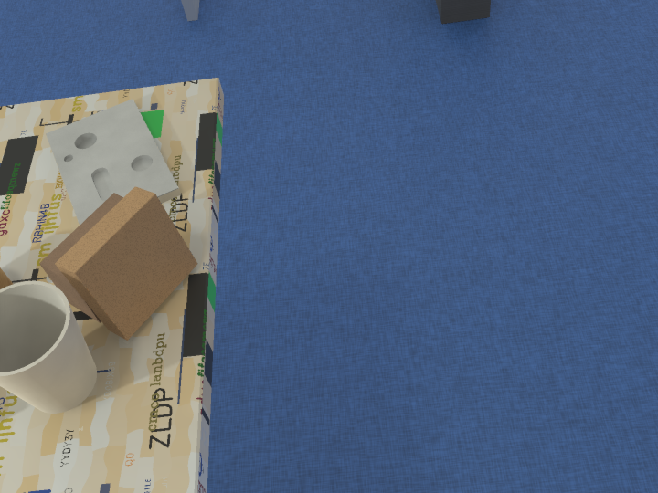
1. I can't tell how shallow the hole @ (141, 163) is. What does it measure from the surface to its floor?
Roughly 0.5 centimeters.
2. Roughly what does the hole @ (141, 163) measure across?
Roughly 2.2 centimeters.
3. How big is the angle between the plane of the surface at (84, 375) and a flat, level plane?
Roughly 82°.
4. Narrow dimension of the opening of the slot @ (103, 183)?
Roughly 1.7 centimeters.
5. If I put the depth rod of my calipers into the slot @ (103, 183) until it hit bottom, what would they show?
Roughly 0.5 centimeters.
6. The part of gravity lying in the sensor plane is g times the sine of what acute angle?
Roughly 38°.
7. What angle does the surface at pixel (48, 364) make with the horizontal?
Roughly 82°.
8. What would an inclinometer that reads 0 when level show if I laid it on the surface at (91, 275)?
Roughly 79°.
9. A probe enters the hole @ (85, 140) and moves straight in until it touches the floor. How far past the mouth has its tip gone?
Roughly 0.8 centimeters.
